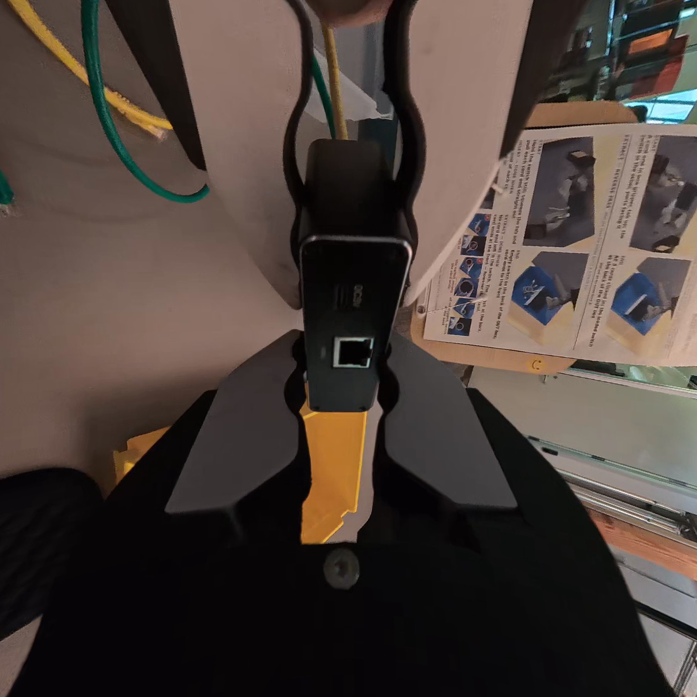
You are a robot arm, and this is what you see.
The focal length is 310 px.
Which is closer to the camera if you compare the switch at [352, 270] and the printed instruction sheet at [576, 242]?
switch
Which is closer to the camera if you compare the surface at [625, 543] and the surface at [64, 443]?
surface at [64, 443]
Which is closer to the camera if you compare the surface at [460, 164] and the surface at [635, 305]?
surface at [460, 164]
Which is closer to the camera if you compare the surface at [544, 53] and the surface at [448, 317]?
surface at [544, 53]
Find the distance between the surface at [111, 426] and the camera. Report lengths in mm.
287
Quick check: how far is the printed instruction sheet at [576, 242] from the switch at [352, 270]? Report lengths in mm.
455
